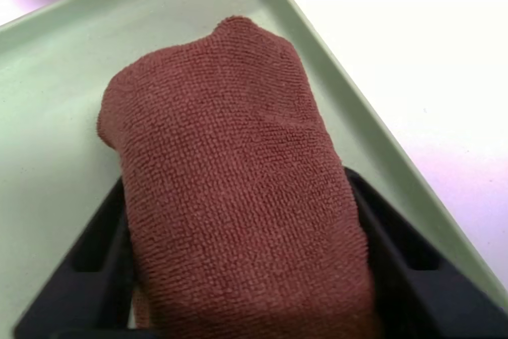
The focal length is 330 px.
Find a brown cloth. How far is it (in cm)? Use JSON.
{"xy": [248, 237], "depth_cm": 7.7}
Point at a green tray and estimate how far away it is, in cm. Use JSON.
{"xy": [6, 170], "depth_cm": 14.6}
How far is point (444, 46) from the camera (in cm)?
16.4
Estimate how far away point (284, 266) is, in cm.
7.6
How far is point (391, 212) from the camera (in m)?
0.09
